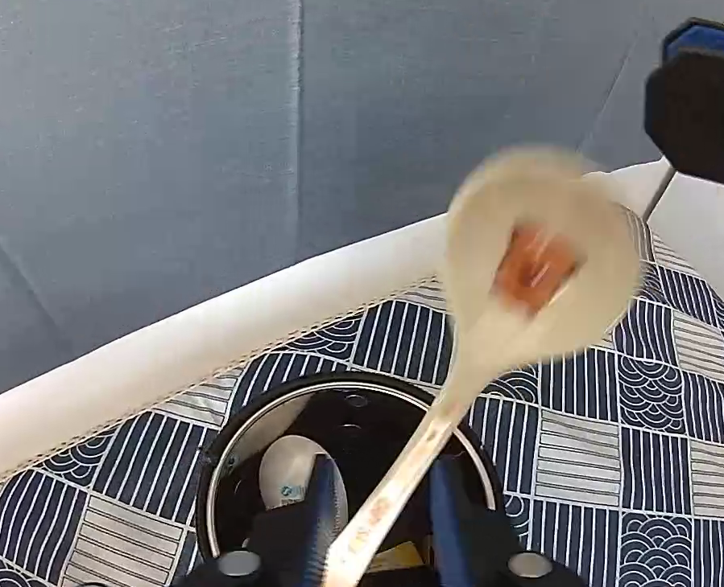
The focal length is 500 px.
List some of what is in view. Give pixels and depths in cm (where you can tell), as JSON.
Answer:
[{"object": "blurred spoon", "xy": [510, 299]}, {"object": "cup", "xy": [253, 412], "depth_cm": 16.9}]

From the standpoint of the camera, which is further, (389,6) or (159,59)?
(389,6)

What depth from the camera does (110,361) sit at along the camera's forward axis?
350 mm

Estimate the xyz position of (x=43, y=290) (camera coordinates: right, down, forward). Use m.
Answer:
(-0.210, -0.007, 0.278)

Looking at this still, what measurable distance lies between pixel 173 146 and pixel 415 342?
9.08 inches

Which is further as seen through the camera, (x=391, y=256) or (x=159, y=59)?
(x=391, y=256)

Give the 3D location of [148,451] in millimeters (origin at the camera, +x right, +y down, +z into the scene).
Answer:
(-149, 106, 308)

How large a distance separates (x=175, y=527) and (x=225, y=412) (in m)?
0.089

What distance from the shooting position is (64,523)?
267 millimetres

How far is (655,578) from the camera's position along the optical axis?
0.271m

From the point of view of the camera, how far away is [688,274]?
484 millimetres

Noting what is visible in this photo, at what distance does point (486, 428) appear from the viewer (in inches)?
13.56

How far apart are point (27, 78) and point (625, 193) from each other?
2.358 ft

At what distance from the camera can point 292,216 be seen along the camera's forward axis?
36.4 centimetres

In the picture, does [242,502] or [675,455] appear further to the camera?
[675,455]

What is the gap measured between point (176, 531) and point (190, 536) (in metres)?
0.010

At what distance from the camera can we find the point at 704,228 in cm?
66.8

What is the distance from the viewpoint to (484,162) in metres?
0.439
